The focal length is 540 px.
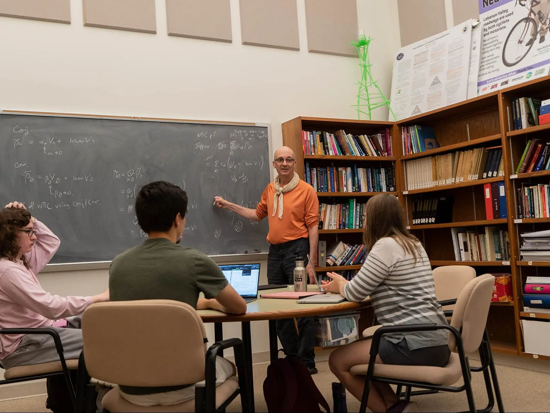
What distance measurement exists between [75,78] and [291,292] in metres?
2.55

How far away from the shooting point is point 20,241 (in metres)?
2.80

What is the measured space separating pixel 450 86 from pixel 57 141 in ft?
11.2

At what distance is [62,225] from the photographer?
4.10m

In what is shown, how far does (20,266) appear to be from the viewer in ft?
8.76

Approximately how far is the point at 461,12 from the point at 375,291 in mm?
3628

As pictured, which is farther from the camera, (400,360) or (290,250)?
(290,250)

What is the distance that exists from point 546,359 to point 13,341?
11.2ft

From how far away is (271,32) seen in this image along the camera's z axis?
5019 millimetres

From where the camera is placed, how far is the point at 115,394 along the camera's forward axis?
2004mm

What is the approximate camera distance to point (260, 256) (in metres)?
4.80

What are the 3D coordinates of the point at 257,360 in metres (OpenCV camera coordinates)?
(-0.15, 1.32, 4.63)

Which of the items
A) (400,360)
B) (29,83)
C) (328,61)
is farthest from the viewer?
(328,61)

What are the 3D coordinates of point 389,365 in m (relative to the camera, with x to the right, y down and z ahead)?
(0.50, 0.70, 2.38)

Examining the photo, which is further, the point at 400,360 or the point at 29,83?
the point at 29,83

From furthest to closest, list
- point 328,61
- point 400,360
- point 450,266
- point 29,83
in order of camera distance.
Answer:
point 328,61
point 29,83
point 450,266
point 400,360

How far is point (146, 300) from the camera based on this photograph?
1.79m

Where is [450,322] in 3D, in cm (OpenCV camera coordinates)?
(81, 53, 250)

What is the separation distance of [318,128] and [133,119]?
1.76 metres

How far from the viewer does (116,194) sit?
4.30 metres

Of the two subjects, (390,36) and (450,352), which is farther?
(390,36)

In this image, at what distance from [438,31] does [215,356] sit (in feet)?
14.7

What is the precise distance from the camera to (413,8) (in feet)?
18.2
